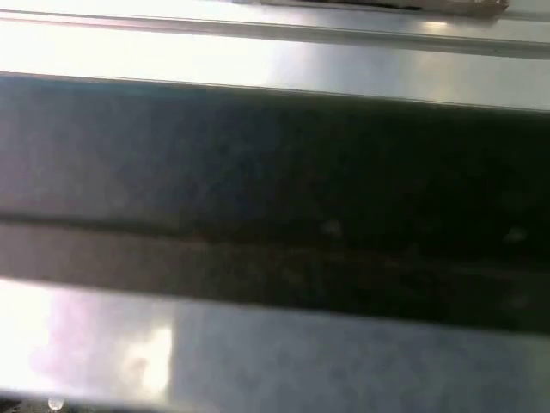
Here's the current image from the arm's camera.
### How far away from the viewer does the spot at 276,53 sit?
approximately 20.0 cm

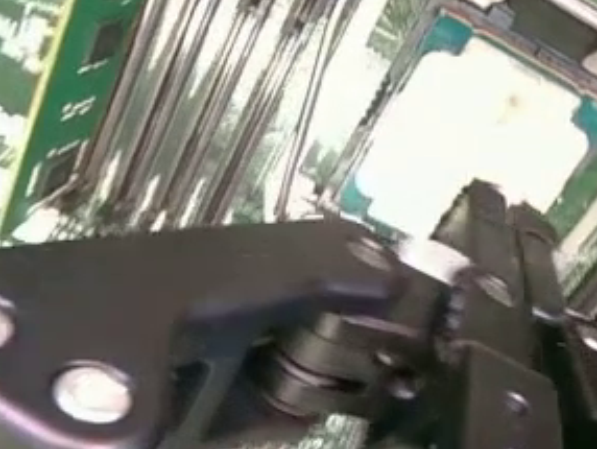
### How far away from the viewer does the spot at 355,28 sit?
approximately 18.2 cm

